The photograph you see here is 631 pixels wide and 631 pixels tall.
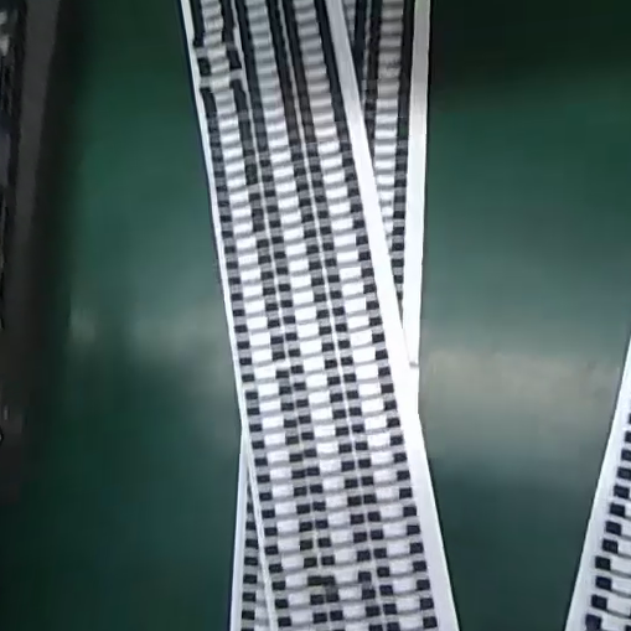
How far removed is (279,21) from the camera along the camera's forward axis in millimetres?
309

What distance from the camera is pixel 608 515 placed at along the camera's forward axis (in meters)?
0.261

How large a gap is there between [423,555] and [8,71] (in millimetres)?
269

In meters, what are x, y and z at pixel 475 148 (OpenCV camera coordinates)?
(0.068, -0.071, 0.293)

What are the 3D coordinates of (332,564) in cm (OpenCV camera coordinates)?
(0.7, 9.8, 27.1)

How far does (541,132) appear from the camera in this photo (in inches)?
11.49

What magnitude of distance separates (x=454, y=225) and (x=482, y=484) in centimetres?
10.6

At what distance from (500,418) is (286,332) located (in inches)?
3.65

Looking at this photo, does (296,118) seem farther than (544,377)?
Yes

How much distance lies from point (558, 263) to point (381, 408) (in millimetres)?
93

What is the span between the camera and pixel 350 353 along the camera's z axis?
11.10 inches

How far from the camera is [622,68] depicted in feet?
0.954

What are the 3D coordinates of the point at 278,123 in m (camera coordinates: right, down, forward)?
(-0.016, -0.084, 0.302)

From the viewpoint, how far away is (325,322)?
0.285m

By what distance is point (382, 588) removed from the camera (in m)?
0.266

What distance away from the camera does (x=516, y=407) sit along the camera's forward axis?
0.896 feet

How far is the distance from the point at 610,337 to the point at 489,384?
51 mm

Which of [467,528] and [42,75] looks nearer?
[467,528]

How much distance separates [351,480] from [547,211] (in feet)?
0.448

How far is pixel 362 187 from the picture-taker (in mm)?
292

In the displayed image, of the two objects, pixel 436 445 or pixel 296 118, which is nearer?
pixel 436 445
